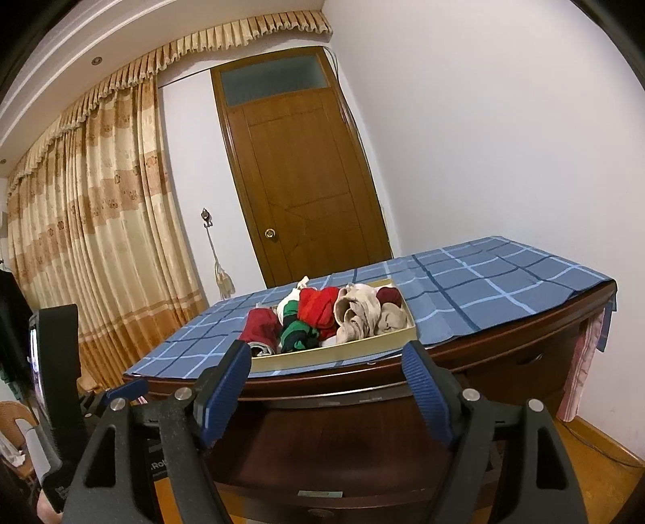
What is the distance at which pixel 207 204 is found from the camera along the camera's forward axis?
1.437 metres

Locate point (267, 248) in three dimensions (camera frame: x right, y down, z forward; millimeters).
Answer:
(-356, -181, 1561)

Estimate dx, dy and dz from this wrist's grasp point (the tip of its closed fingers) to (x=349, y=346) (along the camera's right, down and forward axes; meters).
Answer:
(0.037, 0.062, 0.215)

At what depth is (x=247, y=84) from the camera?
52.39 inches

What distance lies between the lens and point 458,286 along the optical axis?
18.31 inches

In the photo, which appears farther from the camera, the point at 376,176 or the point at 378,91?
the point at 376,176

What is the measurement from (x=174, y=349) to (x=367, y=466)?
0.561 metres

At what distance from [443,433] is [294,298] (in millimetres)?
495

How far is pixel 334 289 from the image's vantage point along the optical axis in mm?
523

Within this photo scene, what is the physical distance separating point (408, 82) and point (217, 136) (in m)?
1.224

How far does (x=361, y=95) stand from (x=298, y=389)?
5.629 ft

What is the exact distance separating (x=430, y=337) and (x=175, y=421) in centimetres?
33.9

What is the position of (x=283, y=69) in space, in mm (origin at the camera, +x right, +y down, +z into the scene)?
(-291, -1542, 1353)

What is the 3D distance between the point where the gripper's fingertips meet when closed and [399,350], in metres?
0.232

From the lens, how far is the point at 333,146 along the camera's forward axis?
151.5cm

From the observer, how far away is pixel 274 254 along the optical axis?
1.577 m

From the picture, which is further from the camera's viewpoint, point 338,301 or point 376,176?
point 376,176

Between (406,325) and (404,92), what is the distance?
1.129 meters

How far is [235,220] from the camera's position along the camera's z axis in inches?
58.74

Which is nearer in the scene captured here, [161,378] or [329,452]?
[329,452]

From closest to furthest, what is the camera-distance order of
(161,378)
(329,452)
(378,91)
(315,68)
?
(329,452) < (161,378) < (378,91) < (315,68)

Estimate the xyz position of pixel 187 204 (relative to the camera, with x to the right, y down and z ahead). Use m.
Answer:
(-0.888, -0.476, 1.408)

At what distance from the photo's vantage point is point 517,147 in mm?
485

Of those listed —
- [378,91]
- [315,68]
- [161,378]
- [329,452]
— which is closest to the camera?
[329,452]

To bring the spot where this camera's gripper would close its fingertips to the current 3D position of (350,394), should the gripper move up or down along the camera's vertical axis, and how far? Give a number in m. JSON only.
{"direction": "down", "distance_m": 0.146}

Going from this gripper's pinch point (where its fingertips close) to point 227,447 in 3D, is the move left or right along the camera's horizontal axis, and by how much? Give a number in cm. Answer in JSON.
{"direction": "left", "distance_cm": 17.3}

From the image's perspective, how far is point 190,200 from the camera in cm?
140.9
